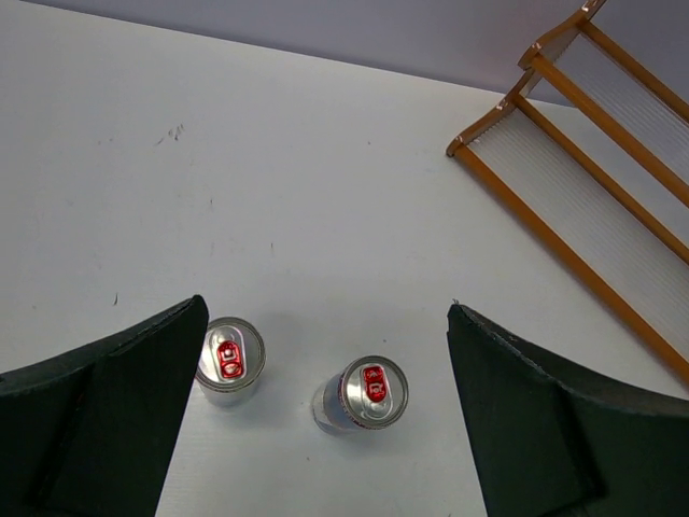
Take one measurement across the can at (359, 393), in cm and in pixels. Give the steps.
Physical size ≈ 4.6 cm
Edges: (356, 361), (363, 429)
Size in pixels = √((363 − 356)² + (429 − 361)²) = 68 px
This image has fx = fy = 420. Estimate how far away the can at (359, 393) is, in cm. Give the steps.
Distance = focal length × physical size ÷ size in pixels = 420 × 4.6 ÷ 68 = 28.4 cm
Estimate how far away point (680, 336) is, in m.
0.558
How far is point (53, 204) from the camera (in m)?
0.436
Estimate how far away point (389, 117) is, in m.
0.598
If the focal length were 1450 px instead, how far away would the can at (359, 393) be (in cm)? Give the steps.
Distance = focal length × physical size ÷ size in pixels = 1450 × 4.6 ÷ 68 = 98.1 cm
